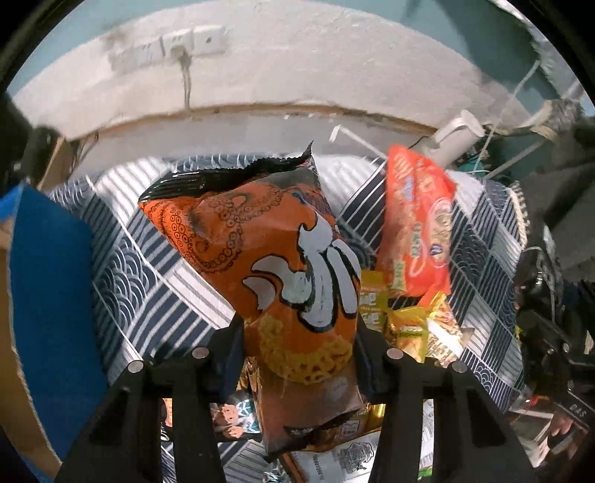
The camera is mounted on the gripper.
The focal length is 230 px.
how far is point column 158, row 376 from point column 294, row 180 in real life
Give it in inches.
3.7

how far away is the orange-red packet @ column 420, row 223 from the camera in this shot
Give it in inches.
7.9

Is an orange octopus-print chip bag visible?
yes

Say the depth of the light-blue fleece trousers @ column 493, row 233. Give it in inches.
not in the image

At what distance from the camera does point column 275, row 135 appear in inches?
25.5

